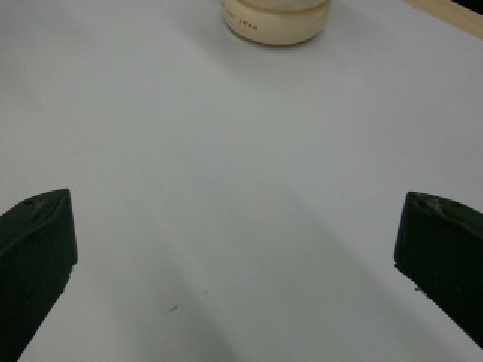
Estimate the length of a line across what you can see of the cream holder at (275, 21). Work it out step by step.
True span ≈ 8.9 cm
Opposite edges: (225, 23), (323, 23)
Apparent span = 323 - 225 = 98 px
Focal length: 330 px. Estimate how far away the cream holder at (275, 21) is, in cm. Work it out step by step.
Distance from the camera = focal length * true span / apparent span = 330 * 8.9 / 98 = 30.0 cm
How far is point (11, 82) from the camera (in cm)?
27.0
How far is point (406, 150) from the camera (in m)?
0.24
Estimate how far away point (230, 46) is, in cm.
30.4
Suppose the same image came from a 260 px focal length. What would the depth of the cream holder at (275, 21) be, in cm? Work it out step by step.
Distance from the camera = focal length * true span / apparent span = 260 * 8.9 / 98 = 23.6 cm
